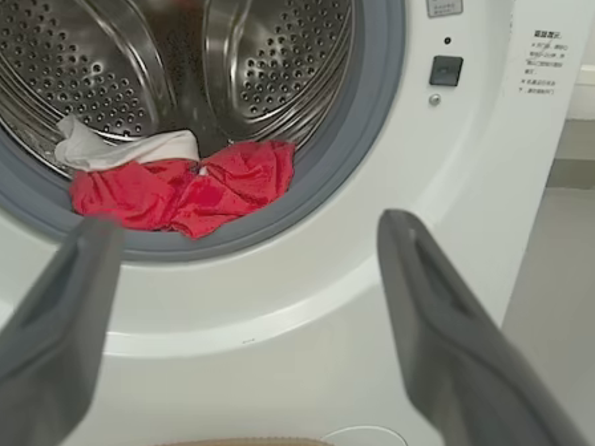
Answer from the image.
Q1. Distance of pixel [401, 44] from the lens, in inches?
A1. The depth is 17.4 in.

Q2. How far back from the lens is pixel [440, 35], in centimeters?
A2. Depth: 44.5 cm.

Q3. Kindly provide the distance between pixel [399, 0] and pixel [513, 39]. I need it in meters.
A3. ~0.081 m

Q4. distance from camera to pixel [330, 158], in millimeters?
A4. 482 mm, roughly.

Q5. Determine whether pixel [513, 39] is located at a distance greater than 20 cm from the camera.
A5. Yes

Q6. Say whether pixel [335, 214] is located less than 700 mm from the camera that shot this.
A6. Yes

